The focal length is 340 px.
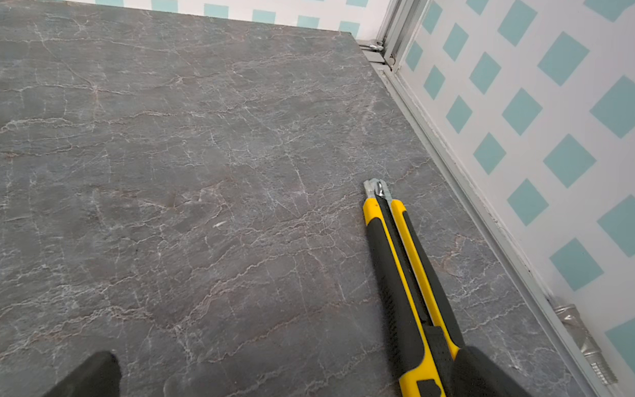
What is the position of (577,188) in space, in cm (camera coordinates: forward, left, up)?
(29.8, -20.6, 0.8)

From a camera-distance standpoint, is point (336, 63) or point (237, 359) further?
point (336, 63)

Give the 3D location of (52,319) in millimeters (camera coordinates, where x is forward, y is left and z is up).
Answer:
(157, 130, -55)

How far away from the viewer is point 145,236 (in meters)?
0.20

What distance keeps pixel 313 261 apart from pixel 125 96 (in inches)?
8.03

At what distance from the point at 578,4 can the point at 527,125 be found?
9.3 centimetres

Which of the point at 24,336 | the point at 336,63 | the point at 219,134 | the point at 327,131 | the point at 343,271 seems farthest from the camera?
the point at 336,63

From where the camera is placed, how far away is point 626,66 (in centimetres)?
26.4

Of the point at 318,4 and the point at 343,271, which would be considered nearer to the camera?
the point at 343,271

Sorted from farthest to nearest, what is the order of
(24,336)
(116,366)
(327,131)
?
(327,131) > (24,336) > (116,366)

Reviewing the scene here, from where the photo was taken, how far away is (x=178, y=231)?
0.21 meters

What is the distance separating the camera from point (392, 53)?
488 mm

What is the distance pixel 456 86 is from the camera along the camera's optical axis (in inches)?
16.08

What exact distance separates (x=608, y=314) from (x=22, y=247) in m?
0.40

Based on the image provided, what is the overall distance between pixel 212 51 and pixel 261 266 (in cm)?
25.0

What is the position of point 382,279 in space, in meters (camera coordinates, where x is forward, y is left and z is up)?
(0.221, -0.039, -0.047)

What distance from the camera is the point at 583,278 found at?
0.30 metres

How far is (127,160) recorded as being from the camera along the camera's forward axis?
230mm

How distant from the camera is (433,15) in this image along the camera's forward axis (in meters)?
0.44

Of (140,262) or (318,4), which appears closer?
(140,262)

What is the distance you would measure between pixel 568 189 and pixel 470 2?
211 millimetres

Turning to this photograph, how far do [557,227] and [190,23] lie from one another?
418 millimetres

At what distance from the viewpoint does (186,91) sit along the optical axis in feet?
0.98
